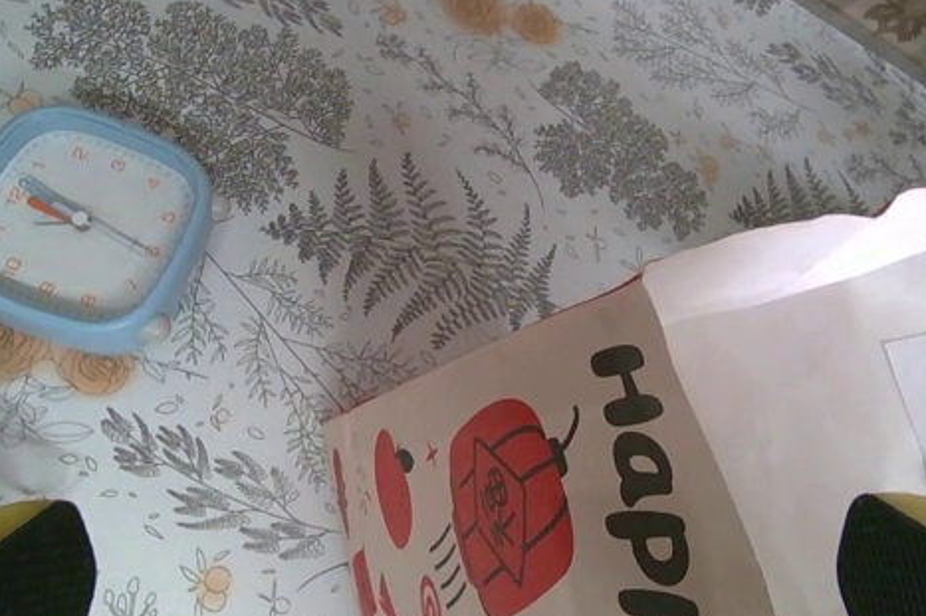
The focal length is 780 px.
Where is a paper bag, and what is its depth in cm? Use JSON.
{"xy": [593, 512], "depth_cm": 14.0}
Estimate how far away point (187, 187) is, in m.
0.326
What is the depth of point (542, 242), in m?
0.429
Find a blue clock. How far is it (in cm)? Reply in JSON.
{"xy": [74, 228], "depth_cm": 31.0}
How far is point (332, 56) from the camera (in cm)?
41.5
